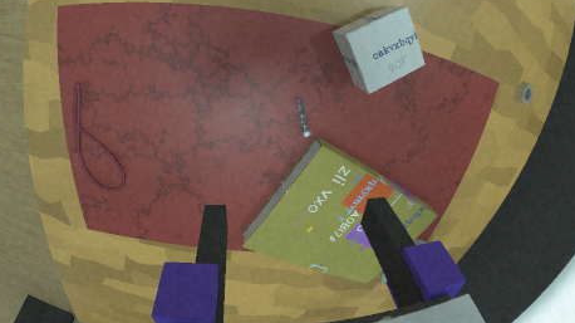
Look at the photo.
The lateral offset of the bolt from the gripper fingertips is 2.5 cm to the right.
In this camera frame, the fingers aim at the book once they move down.
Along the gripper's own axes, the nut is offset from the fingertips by 33.2 cm to the right, 5.5 cm up and 11.6 cm forward.
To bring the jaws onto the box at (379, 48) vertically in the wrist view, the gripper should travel 7.7 cm up.
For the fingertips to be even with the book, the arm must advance 10.2 cm.
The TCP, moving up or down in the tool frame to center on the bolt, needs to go 0.8 cm up.
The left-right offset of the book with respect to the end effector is 6.2 cm to the right.
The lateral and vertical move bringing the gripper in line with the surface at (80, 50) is 17.5 cm to the left and 7.8 cm up.
